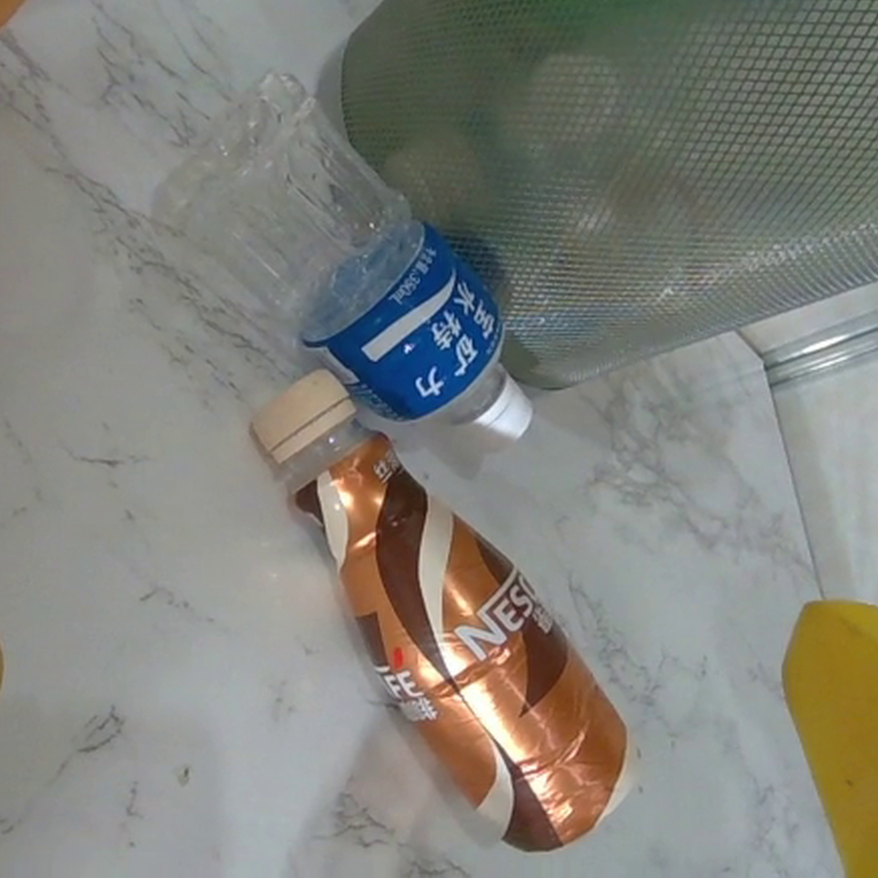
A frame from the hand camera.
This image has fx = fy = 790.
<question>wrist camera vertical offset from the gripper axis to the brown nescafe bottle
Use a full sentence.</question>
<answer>Aligning the fingers with the brown nescafe bottle, as seen in the wrist camera, takes a vertical move of 4.5 inches down.</answer>
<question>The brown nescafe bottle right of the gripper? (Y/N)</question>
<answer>Y</answer>
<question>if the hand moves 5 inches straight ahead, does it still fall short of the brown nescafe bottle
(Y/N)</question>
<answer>N</answer>
